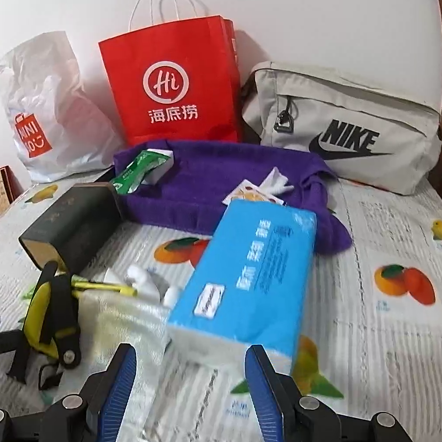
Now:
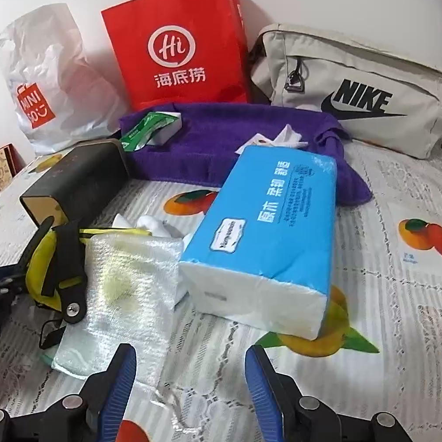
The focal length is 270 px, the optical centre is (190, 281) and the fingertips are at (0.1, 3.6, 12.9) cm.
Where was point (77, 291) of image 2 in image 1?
[72, 340]
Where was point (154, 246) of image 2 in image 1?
[144, 309]
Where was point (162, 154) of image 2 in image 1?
[154, 200]
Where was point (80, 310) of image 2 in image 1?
[75, 357]
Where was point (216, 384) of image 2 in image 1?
[197, 424]
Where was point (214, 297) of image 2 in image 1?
[196, 351]
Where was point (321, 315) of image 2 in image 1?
[289, 369]
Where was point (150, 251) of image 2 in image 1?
[140, 313]
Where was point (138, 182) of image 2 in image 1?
[130, 225]
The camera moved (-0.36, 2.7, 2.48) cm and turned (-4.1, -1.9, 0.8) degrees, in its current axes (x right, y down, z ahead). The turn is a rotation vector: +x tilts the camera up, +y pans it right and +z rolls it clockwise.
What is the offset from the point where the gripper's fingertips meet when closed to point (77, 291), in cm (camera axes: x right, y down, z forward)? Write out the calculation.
In image 1: (72, 340)
Lens distortion: too large to triangulate
Depth by eye ≈ 18.7 cm
Right of the camera ≈ -8.4 cm
Down from the camera ≈ 0.7 cm
Offset = (right, down, depth) − fingertips = (-8.4, 0.7, 18.7) − (0.1, 3.6, 12.9) = (-8.5, -2.9, 5.8) cm
Between the fingers? no
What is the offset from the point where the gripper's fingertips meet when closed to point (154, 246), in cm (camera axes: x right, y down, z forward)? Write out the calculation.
In image 1: (144, 309)
Lens distortion: small
Without the rotation = (144, 309) rotated by (4.1, 1.9, -0.8) degrees = (154, 290)
Shift in y = 290 − 246 = 44 px
Pixels from centre = 290 − 281 = 9 px
Depth = (focal length × move down − pixels from centre × move ahead) / shift = (270 × 2.7 − 9 × 2.48) / 44 = (729 − 22.32) / 44 = 706.68 / 44 = 16.1 cm
Right of the camera = (x − centre x) × depth / focal length = (154 − 190) × 16.1 / 270 = -2.1 cm
Down from the camera = (y − centre y) × depth / focal length = (246 − 281) × 16.1 / 270 = -2.1 cm
Offset = (right, down, depth) − fingertips = (-2.1, -2.1, 16.1) − (0.1, 3.6, 12.9) = (-2.2, -5.7, 3.2) cm
Between the fingers? no
